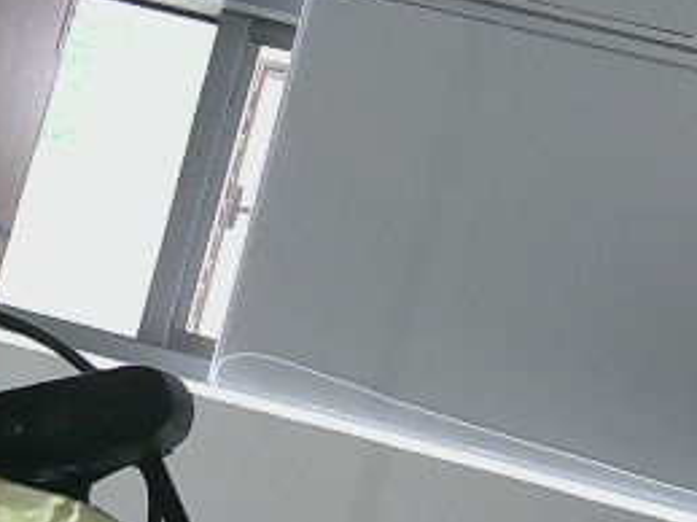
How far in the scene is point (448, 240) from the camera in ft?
7.79

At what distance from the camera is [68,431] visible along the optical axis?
0.30m

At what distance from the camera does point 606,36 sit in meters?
1.41

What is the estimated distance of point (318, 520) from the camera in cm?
230.6

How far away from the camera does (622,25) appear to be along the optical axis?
1.41 meters

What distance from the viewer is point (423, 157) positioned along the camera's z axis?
2.38 m

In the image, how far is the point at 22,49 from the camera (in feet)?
3.88

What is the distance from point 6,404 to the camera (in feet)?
1.01

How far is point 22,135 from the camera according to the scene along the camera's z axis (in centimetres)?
125.8
